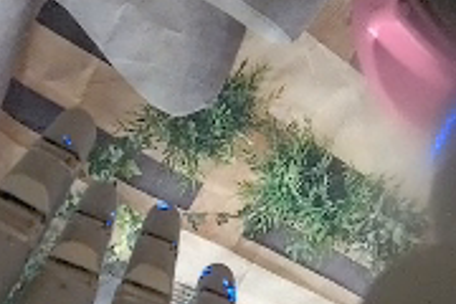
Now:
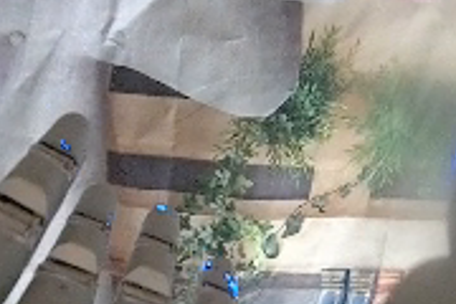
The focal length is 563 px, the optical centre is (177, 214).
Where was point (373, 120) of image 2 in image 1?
[269, 166]
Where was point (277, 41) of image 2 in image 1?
[211, 52]
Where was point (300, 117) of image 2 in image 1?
[206, 132]
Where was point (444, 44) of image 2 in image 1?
[353, 128]
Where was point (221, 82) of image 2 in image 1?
[146, 65]
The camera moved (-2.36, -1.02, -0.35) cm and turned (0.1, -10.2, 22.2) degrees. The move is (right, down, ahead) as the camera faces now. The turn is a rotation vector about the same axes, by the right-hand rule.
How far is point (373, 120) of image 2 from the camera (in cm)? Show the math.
In image 1: (269, 166)
Lens distortion: small, but non-square pixels can throw off triangulation
Estimated depth ~ 53.9 cm
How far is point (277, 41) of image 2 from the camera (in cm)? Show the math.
In image 1: (211, 52)
Lens distortion: small, but non-square pixels can throw off triangulation
Estimated depth ~ 49.7 cm
